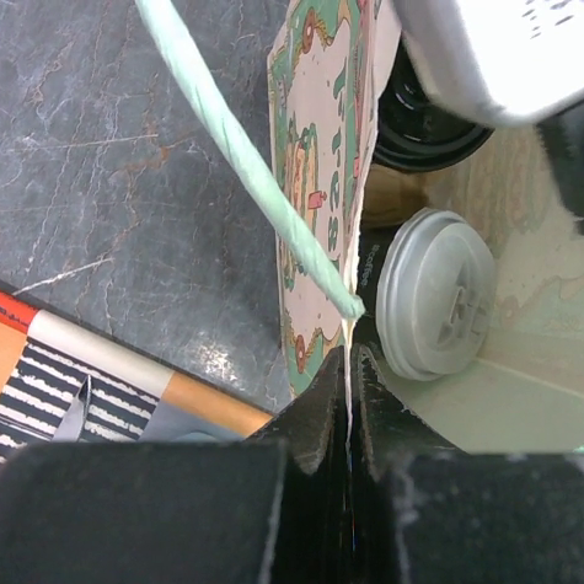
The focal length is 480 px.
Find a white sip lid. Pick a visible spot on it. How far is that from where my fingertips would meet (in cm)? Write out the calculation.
Where the fingertips would meet: pixel (349, 357), depth ≈ 14.9 cm
White sip lid: pixel (437, 283), depth ≈ 24.9 cm
Forward = object depth − fingertip depth = 24.9 − 14.9 = 10.0 cm
Right of the fingertips ≈ 4.4 cm
Down from the fingertips ≈ -2.6 cm
Total distance = √(forward² + right² + down²) = √(10.0² + 4.4² + (-2.6)²) = 11.2 cm
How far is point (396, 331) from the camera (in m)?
0.24
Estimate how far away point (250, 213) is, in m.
0.34
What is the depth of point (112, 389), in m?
0.33
